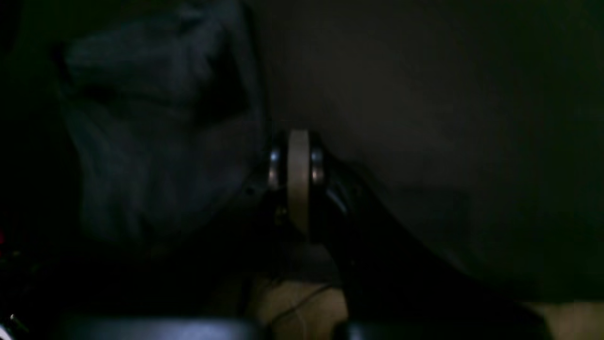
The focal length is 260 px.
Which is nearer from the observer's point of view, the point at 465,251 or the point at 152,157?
the point at 465,251

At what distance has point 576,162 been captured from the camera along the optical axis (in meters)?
0.144

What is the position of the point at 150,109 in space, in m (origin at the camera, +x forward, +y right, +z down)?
(0.242, -0.143, -0.057)

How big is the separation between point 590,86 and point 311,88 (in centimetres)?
15.8

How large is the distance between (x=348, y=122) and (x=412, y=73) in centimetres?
5.0

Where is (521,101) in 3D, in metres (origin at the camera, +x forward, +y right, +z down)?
(0.147, 0.126, -0.039)

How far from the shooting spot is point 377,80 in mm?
171

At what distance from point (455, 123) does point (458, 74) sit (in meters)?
0.029

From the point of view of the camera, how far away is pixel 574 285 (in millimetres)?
153

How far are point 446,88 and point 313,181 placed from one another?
0.411 feet

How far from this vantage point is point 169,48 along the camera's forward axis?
0.735 feet

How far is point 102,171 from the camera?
273 mm

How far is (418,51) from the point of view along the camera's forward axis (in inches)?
6.34

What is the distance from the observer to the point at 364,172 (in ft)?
0.609

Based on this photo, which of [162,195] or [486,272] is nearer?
[486,272]

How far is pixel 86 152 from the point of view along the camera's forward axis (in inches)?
10.79

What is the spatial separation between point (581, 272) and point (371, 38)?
191 millimetres

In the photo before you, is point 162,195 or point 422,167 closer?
point 422,167

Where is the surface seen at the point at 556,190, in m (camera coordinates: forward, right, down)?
(0.149, 0.148, 0.012)

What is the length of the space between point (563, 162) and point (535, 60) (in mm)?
60

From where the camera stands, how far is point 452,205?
6.67 inches
